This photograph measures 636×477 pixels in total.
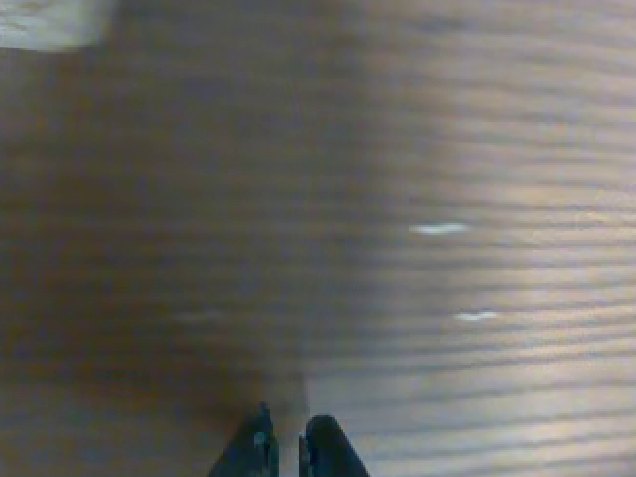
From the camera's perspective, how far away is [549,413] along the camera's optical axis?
12.4cm

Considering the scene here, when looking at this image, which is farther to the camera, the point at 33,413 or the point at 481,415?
the point at 481,415

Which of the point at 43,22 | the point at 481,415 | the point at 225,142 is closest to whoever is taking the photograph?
the point at 43,22

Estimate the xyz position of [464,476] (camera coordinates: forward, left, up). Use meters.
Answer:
(0.118, -0.027, -0.044)

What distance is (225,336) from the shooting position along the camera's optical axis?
0.099 meters

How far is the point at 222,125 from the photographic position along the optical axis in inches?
3.81

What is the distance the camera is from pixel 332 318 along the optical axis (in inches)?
4.16

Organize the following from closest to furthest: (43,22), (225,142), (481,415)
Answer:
1. (43,22)
2. (225,142)
3. (481,415)

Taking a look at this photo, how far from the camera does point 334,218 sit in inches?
4.13

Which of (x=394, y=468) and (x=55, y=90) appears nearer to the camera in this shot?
(x=55, y=90)

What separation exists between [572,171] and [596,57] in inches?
0.91

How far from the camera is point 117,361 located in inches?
3.66

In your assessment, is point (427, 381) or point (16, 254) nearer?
point (16, 254)

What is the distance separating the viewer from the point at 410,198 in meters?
0.110

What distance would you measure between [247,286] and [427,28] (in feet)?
0.178

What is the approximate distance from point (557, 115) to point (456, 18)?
0.028 metres

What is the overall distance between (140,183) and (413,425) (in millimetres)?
63

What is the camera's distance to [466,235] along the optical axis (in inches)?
4.52

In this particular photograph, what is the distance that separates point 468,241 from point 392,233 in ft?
0.051

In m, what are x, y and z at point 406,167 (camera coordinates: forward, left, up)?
(0.109, -0.015, 0.012)

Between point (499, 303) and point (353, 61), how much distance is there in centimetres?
5.2

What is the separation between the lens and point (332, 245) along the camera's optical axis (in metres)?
0.105

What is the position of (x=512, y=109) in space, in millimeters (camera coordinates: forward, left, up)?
(117, -36, 24)
